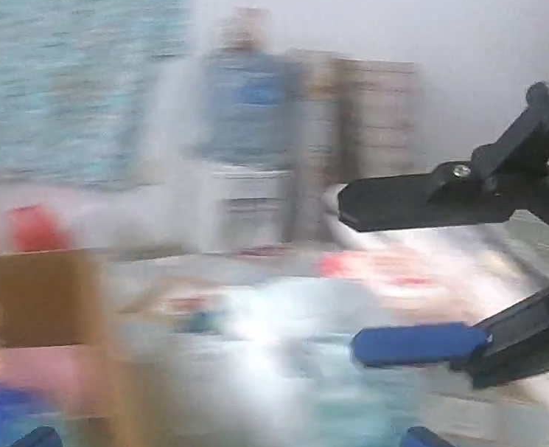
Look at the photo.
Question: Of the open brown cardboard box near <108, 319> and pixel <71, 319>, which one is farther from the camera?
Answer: pixel <71, 319>

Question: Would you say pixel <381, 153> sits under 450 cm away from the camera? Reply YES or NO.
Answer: YES

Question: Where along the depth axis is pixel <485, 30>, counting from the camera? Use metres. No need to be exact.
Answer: 2.32 m

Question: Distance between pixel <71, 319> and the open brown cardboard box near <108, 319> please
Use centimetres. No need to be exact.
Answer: 12 cm

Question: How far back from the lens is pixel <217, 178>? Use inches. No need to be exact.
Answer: 74 in

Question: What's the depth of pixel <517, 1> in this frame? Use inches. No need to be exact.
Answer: 93 in

